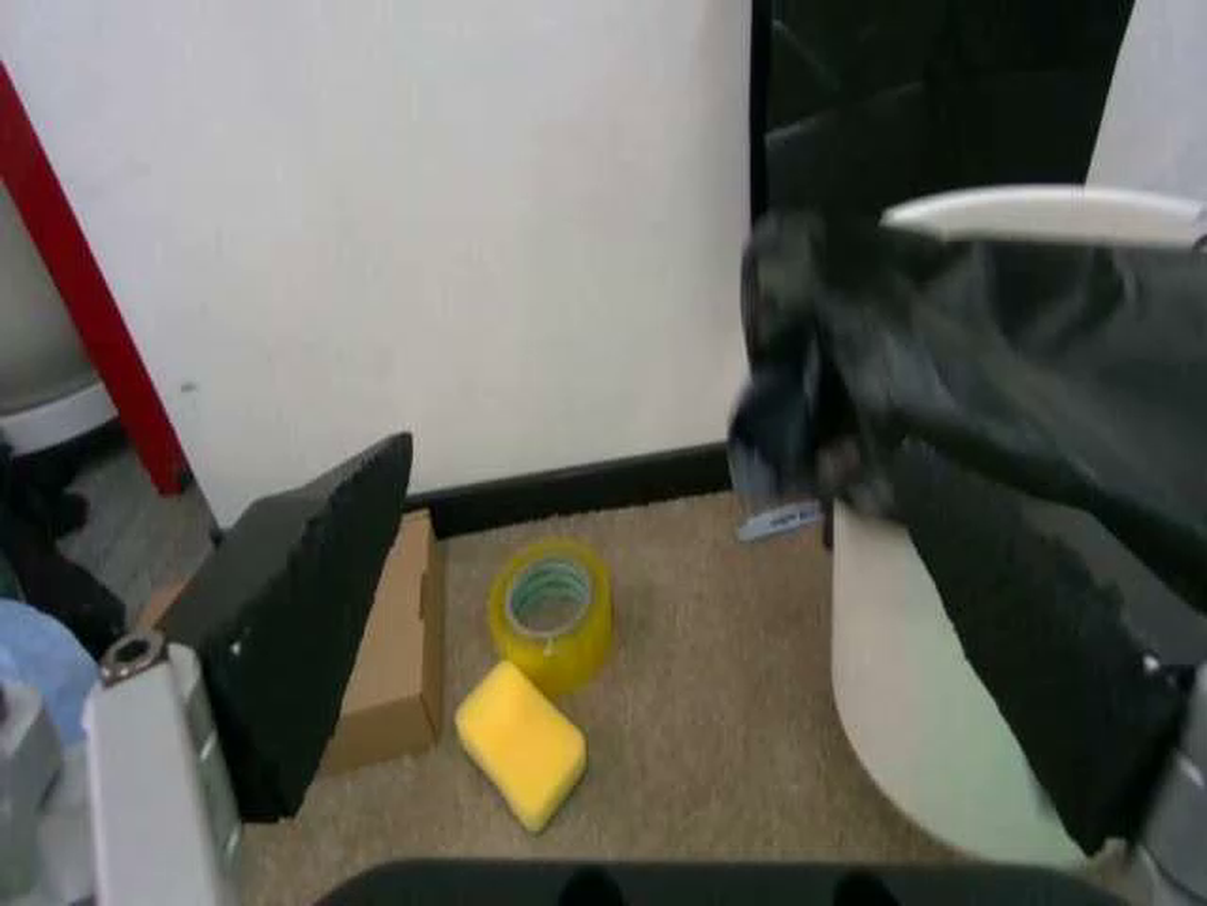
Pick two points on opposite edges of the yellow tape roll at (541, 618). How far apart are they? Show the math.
Actual size: about 12.0 cm
Endpoints: (489, 618), (611, 618)
Size in pixels = 611 - 489 = 122 px
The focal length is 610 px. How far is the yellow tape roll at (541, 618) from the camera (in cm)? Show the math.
Depth = focal length * actual size / size in pixels = 610 * 12.0 / 122 = 60.0 cm
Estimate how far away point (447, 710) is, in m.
0.584
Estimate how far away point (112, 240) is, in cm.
55.7
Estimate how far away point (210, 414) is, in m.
0.645
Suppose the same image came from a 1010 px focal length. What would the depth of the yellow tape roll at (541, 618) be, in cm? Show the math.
Depth = focal length * actual size / size in pixels = 1010 * 12.0 / 122 = 99.3 cm
